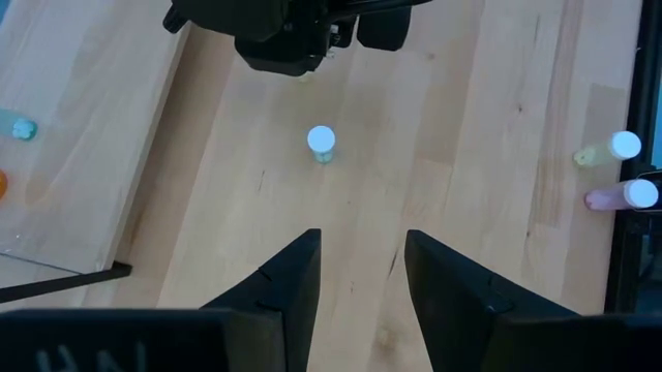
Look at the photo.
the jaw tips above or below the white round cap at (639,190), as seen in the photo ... Below.
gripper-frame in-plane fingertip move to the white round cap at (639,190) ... Right 28.1 centimeters and down 5.3 centimeters.
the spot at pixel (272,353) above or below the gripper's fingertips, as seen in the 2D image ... Below.
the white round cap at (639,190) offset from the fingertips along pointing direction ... 20.1 centimeters.
